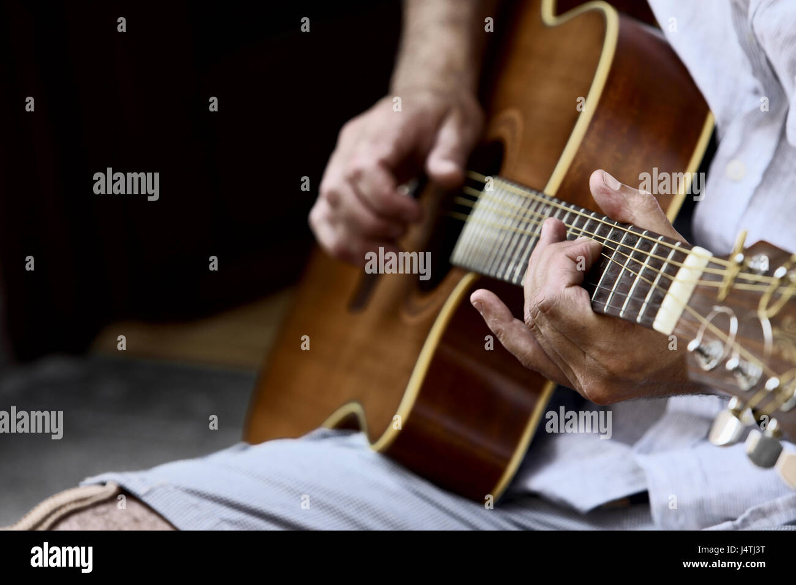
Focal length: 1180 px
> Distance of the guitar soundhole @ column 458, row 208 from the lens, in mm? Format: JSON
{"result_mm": 765}
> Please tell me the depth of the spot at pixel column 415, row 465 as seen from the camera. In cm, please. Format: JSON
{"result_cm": 67.7}
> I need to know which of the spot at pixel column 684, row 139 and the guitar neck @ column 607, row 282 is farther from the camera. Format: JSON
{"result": "spot at pixel column 684, row 139"}
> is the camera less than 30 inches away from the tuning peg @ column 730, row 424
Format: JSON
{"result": true}
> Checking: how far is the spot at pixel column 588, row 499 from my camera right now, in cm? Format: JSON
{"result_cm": 61.8}
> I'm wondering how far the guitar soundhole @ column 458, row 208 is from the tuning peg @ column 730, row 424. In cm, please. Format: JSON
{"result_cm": 33.3}
